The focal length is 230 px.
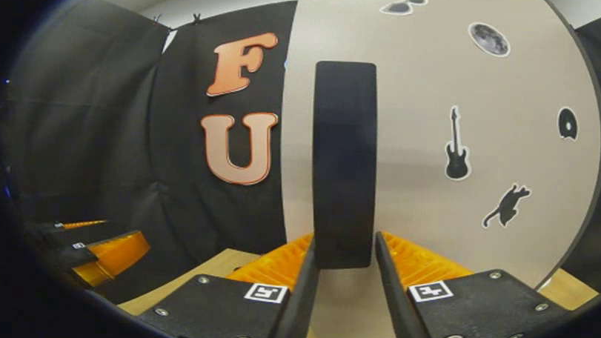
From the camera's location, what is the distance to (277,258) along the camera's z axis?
0.117 metres

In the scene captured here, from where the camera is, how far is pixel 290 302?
7.4 centimetres

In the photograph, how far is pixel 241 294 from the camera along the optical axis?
0.238ft

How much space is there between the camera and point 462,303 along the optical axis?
4.7 cm

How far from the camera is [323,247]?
0.120 metres

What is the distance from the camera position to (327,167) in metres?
0.114

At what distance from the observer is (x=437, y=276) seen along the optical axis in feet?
0.254

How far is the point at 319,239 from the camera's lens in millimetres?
120

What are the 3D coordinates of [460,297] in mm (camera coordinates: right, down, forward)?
(54, 57, 51)

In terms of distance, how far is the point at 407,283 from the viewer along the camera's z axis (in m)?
0.078

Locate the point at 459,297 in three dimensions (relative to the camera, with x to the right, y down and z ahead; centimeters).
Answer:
(5.4, 5.7, 5.1)
